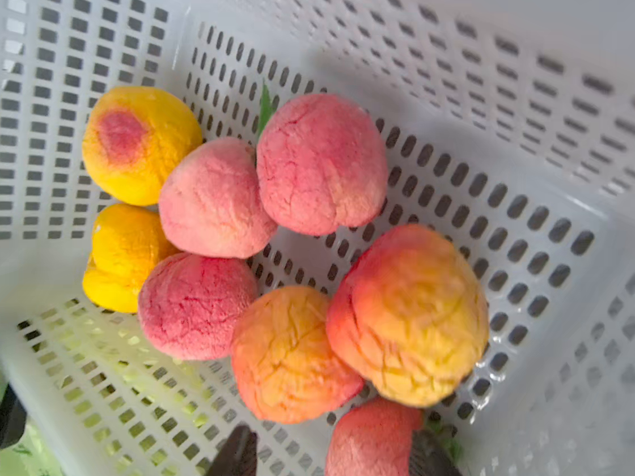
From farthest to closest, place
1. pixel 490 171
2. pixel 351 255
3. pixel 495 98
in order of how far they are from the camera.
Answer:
pixel 351 255 > pixel 490 171 > pixel 495 98

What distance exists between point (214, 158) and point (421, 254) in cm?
11.4

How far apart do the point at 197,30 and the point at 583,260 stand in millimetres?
252

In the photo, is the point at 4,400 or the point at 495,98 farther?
the point at 4,400

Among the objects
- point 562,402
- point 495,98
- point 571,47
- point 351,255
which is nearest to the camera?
point 571,47

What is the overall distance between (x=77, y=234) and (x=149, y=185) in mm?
98

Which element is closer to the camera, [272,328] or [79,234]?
[272,328]

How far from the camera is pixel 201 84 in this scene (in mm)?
260

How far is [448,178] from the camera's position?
0.584ft

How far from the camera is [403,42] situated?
0.116 m

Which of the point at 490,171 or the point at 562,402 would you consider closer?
the point at 562,402

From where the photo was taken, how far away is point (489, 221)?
6.71 inches

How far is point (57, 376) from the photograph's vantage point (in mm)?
248

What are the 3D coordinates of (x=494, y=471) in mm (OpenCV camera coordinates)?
(82, 100, 172)

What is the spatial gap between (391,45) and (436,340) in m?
0.098

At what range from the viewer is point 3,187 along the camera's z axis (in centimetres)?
23.9

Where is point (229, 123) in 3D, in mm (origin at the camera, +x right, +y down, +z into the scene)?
(-56, -70, 252)

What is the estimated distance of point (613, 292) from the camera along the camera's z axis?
0.142 meters

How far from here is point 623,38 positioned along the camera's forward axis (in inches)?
2.37

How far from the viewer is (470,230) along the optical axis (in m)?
0.177

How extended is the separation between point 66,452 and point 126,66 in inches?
8.26

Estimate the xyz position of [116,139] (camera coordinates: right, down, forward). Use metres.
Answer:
(-0.111, -0.052, 0.220)

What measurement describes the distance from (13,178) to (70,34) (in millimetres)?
88
